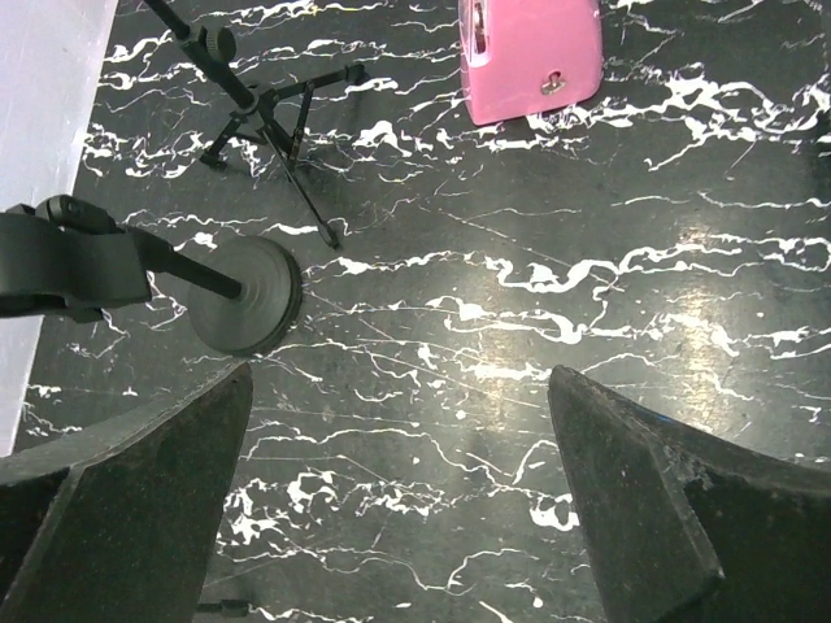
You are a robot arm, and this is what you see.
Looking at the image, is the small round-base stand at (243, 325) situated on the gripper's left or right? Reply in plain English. Should be left.
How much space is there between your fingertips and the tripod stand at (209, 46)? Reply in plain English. Approximately 0.298 m.
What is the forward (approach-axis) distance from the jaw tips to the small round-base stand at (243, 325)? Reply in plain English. The small round-base stand at (243, 325): 0.192 m.
